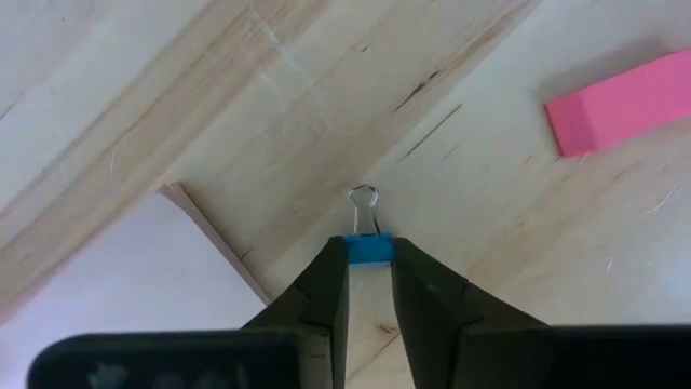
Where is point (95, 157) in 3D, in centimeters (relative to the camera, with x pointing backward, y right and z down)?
(-11.1, -7.9, -1.1)

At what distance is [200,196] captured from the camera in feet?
0.373

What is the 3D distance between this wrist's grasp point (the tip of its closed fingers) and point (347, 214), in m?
0.016

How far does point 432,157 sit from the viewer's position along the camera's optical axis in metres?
0.112

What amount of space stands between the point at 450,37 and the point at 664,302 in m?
0.115

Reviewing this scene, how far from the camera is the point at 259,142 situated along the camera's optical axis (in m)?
0.111

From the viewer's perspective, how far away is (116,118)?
110 millimetres

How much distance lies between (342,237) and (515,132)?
0.211 feet

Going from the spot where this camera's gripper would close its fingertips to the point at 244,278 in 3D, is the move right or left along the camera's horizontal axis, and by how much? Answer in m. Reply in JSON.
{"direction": "left", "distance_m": 0.043}

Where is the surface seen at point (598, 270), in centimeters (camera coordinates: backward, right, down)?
(-11.7, 8.5, 2.6)

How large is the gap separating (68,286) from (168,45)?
8.5 centimetres

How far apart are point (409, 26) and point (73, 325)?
0.146 meters

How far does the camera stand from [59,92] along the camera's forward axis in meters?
0.109

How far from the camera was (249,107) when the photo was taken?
0.110 metres

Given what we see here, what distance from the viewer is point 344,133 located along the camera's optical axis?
4.38 inches

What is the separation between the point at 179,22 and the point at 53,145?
5.6 centimetres

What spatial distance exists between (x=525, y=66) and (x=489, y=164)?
3.3 cm

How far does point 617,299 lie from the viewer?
11.8cm

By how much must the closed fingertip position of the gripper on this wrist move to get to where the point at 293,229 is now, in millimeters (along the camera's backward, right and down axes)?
(-5, -27, -7)

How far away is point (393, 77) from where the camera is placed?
110 millimetres

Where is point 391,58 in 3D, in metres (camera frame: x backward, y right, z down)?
(-0.110, 0.015, -0.042)

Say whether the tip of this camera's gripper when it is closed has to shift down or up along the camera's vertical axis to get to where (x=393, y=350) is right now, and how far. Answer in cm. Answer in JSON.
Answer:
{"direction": "down", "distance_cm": 3.4}
